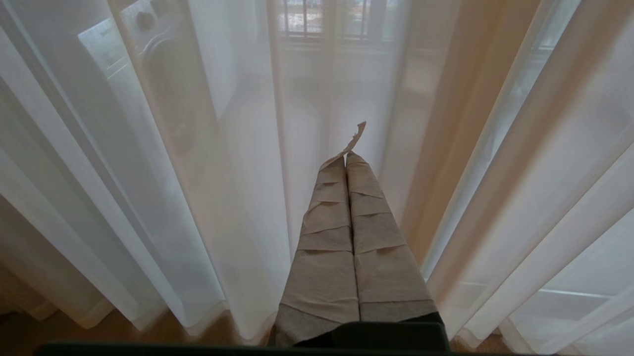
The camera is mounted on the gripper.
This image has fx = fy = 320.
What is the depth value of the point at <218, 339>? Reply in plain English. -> The point at <218, 339> appears at a camera distance of 103.8 cm.
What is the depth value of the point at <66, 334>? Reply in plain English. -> The point at <66, 334> appears at a camera distance of 104.4 cm.
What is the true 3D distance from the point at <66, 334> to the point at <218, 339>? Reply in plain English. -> Taking depth into account, the point at <66, 334> and the point at <218, 339> are 51.4 cm apart.
